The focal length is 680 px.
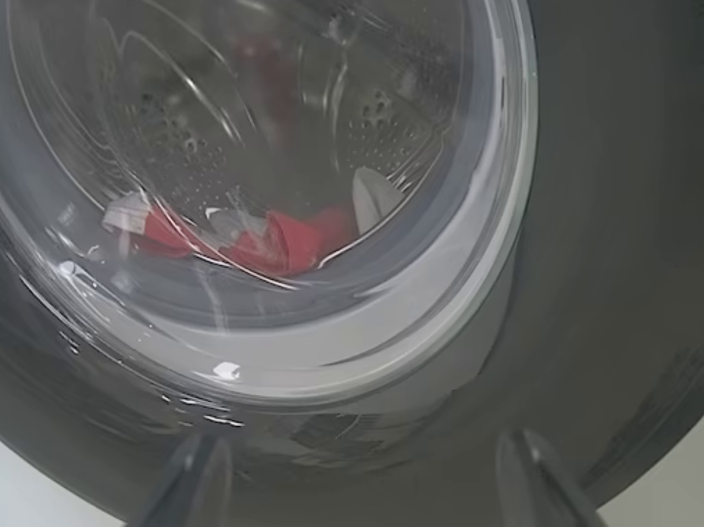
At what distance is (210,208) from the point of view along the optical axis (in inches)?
20.28

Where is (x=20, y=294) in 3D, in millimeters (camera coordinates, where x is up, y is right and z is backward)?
(-20, -204, -423)

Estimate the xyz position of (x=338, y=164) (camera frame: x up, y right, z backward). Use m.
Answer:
(0.068, -0.009, -0.499)

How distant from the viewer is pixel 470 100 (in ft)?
1.46

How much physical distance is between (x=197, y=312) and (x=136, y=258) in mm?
61

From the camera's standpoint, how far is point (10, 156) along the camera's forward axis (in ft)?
1.43

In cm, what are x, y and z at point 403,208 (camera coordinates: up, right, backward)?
(3.7, 3.7, -49.1)

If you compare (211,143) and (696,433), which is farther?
(696,433)

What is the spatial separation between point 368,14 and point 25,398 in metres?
0.32

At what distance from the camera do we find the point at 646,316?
27.0cm

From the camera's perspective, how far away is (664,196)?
262 millimetres

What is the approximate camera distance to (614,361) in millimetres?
282

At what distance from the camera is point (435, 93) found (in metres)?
0.46

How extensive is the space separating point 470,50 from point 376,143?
0.09m

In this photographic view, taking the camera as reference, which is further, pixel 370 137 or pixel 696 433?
pixel 696 433

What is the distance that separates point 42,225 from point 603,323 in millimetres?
345

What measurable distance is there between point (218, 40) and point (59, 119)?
0.381 feet

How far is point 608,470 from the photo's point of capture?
28.6cm

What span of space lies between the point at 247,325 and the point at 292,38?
19.1 centimetres

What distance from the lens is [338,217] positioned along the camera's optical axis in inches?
20.11
